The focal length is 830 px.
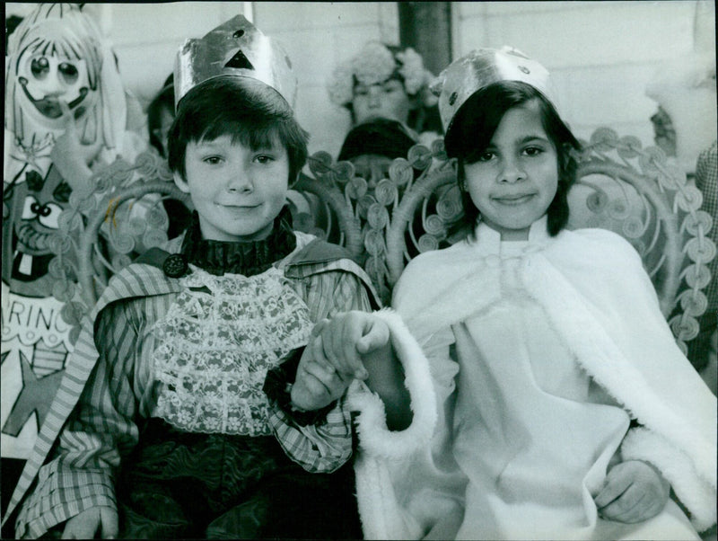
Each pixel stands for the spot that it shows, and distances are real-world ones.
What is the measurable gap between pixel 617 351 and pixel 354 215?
509 millimetres

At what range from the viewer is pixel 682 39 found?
1505 millimetres

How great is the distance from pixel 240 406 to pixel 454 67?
0.64 m

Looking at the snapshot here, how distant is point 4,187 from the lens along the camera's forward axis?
153cm

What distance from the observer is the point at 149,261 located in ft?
4.40

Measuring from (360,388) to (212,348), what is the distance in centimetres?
24

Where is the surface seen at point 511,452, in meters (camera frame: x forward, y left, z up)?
(1.24, -0.23, -0.27)

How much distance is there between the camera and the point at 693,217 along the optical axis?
1.41 m

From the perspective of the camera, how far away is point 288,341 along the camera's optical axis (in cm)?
127

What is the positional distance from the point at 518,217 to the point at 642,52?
47 centimetres

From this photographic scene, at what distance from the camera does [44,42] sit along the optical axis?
1.55 metres

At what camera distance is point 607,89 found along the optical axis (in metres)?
1.57

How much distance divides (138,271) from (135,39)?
0.50m

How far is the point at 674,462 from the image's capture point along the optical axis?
3.87 feet

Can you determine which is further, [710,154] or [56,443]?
[710,154]

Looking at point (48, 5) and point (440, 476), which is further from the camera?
point (48, 5)

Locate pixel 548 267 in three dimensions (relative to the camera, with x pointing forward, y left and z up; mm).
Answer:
(1302, -296, 5)

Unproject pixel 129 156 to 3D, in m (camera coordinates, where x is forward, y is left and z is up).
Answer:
(1.63, 0.45, 0.22)

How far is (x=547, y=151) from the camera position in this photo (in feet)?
4.33

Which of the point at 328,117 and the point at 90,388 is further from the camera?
the point at 328,117

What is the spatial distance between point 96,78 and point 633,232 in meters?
1.03
